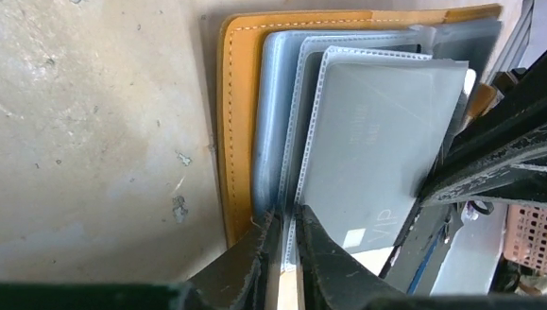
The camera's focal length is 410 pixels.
Is the spot at pixel 88,141 nearer the camera than the silvery grey card at 378,152, or is it the reverse?
It's the spot at pixel 88,141.
what's the real distance the silvery grey card at 378,152 to the spot at pixel 130,111
(in centimeters)
Roughly 8.5 centimeters in a straight line.
So how far away from us is the spot at pixel 515,89 in this picture (centimeters)?
About 15.4 centimeters.
For this image, is the camera closer to the spot at pixel 251,141 or not, when compared with the spot at pixel 130,66? True or false?
false
